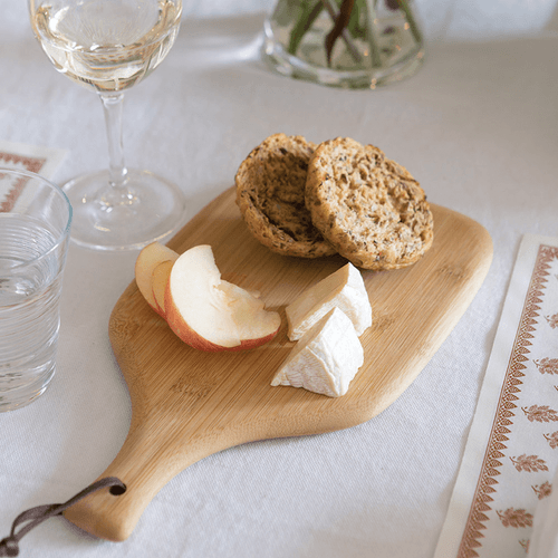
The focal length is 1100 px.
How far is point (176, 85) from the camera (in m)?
0.787
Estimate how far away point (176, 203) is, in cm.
68.4
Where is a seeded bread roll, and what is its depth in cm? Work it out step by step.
Location: (367, 205)
Endpoints: (315, 151), (417, 259)
Apparent size = √((417 − 315)² + (259 − 151)²) = 149 px
Real size ≈ 8.3 cm
Distance = focal length × real size ÷ apparent size = 1100 × 8.3 ÷ 149 = 61.3 cm
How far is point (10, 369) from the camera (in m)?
0.536
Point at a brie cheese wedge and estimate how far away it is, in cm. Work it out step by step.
Location: (324, 357)
Endpoints: (292, 386), (354, 327)
Apparent size = √((354 − 292)² + (386 − 327)²) = 86 px
Real size ≈ 4.2 cm
Distance = focal length × real size ÷ apparent size = 1100 × 4.2 ÷ 86 = 53.7 cm
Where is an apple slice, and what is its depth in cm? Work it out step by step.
Location: (214, 307)
Endpoints: (171, 273), (262, 344)
Apparent size = √((262 − 171)² + (344 − 273)²) = 115 px
Real size ≈ 6.0 cm
Distance = focal length × real size ÷ apparent size = 1100 × 6.0 ÷ 115 = 57.4 cm
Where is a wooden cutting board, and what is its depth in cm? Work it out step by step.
Location: (239, 383)
Endpoints: (65, 513), (490, 239)
Apparent size = √((490 − 65)² + (513 − 239)²) = 506 px
Real size ≈ 26.1 cm
Distance = focal length × real size ÷ apparent size = 1100 × 26.1 ÷ 506 = 56.7 cm
